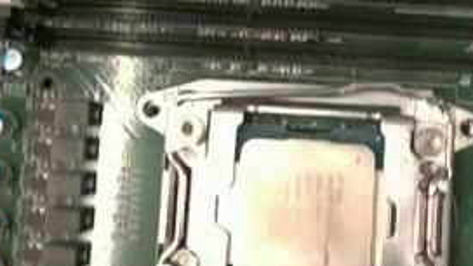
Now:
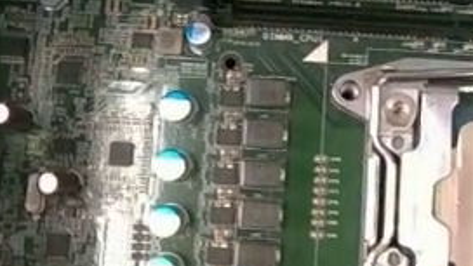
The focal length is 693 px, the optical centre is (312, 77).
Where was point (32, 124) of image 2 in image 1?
out of view
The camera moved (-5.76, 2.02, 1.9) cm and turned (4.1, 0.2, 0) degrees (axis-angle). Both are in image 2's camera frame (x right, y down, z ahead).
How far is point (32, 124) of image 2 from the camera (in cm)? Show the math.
Same point in image 1: out of view, so can't triangulate
Estimated depth ≈ 18.1 cm
